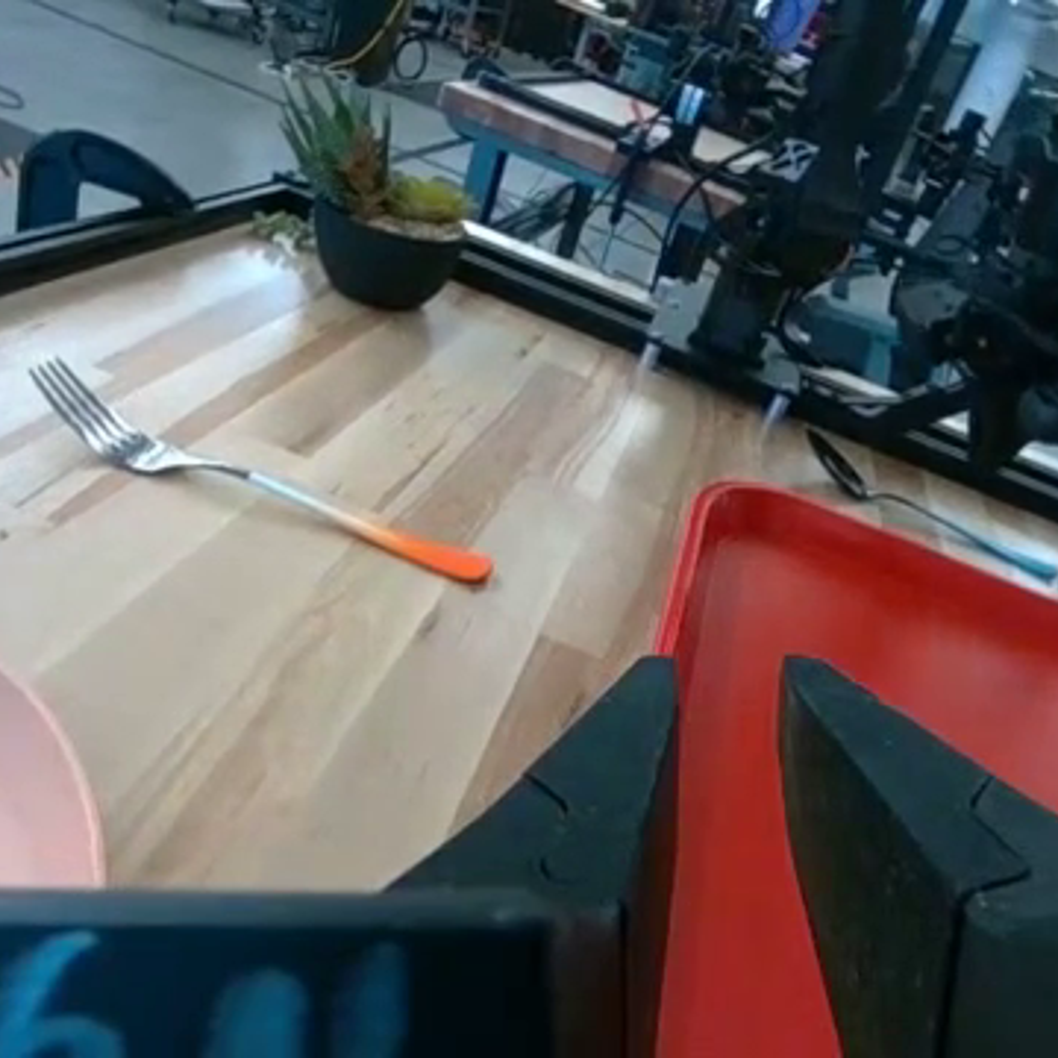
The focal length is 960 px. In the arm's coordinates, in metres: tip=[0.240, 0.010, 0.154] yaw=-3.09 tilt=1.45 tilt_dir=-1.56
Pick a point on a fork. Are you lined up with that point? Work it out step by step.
Fork: at (124, 445)
Going straight down, the gripper lands: below the image
Offset right in the image ~ -0.198 m
Offset up in the image ~ 0.292 m
Image right, in the arm's axes = (cos(yaw), sin(yaw)) = (cos(-3.09), sin(-3.09)) = (-0.999, -0.052)
Image up, in the arm's axes = (-sin(yaw), cos(yaw)) = (0.052, -0.999)
Move = offset right * image right + offset up * image up = -0.198 * (-0.999, -0.052) + 0.292 * (0.052, -0.999) = (0.213, -0.281) m
New position = tip + move = (0.240, 0.010) + (0.213, -0.281) = (0.453, -0.271) m
Distance to move = sqrt(0.213**2 + (-0.281)**2) = 0.353 m
Lined up (within 0.02 m)? 0.353 >= 0.02, so no
